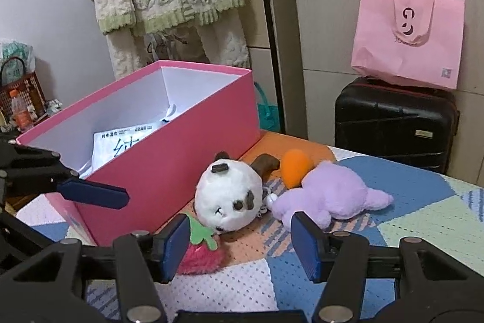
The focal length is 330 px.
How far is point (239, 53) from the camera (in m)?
1.36
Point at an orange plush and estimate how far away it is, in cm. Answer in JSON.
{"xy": [296, 164], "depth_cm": 37.6}
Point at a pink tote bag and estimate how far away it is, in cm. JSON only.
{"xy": [409, 35], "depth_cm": 76.4}
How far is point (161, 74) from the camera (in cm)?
56.1
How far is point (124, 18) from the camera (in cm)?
93.6
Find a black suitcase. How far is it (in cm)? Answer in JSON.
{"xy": [407, 125], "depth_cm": 78.8}
